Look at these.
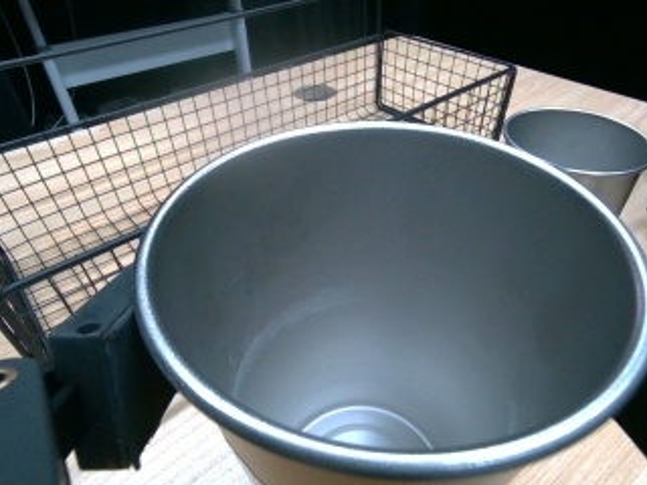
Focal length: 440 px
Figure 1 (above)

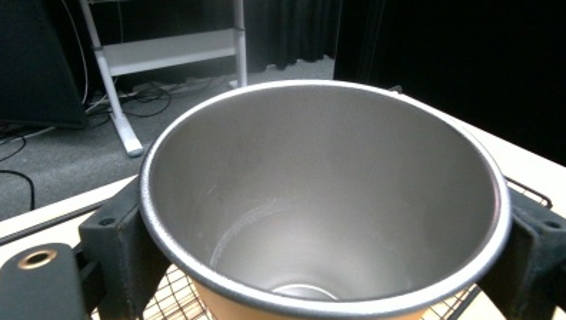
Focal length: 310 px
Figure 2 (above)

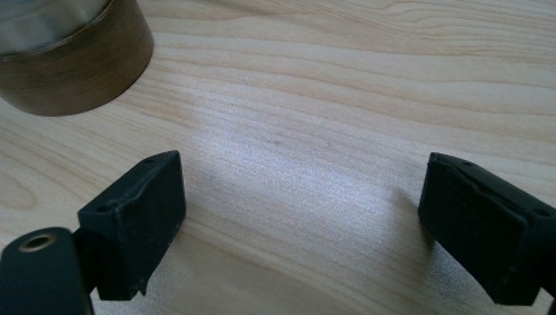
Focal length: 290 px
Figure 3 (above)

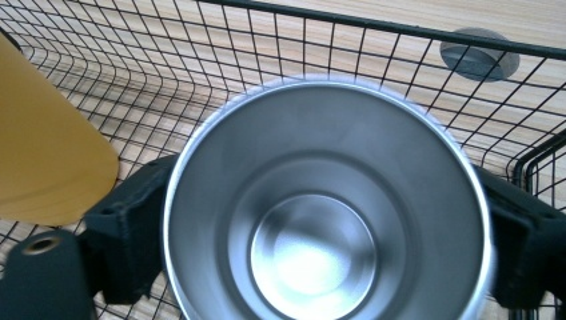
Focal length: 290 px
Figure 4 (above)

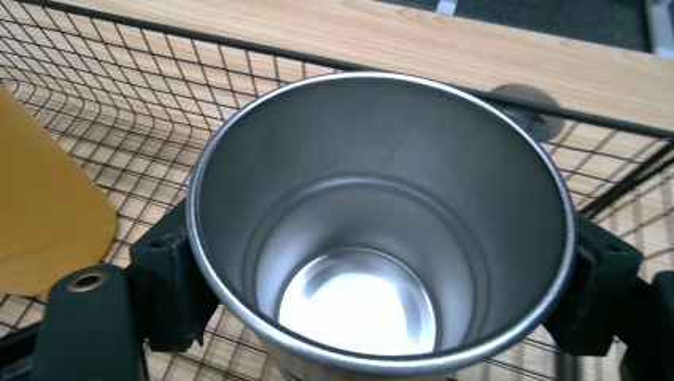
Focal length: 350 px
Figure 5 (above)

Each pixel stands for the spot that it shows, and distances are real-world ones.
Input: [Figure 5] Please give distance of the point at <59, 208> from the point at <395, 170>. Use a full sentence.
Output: The 3D distance between the point at <59, 208> and the point at <395, 170> comes to 13.4 centimetres.
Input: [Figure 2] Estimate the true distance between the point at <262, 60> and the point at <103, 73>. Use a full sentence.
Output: From the point at <262, 60> to the point at <103, 73> it is 113.9 centimetres.
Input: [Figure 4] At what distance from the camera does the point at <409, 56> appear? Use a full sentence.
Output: The camera sees the point at <409, 56> at a depth of 19.9 centimetres.
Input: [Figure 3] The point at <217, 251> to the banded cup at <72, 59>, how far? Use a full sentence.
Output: The distance from the point at <217, 251> to the banded cup at <72, 59> is 8.6 centimetres.
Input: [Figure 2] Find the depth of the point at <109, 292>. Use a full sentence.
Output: The point at <109, 292> appears at a camera distance of 6.7 centimetres.
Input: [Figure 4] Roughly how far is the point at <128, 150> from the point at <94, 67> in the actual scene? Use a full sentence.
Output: Measured point to point, the point at <128, 150> and the point at <94, 67> are 8.5 centimetres apart.
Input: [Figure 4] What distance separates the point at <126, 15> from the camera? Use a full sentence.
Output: Relative to the camera, the point at <126, 15> sits at a depth of 24.3 centimetres.
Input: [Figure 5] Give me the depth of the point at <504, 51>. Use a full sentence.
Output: The point at <504, 51> lies at roughly 24.6 centimetres from the camera.
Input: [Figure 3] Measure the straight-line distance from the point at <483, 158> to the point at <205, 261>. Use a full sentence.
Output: The point at <483, 158> and the point at <205, 261> sit about 11.0 centimetres from each other.
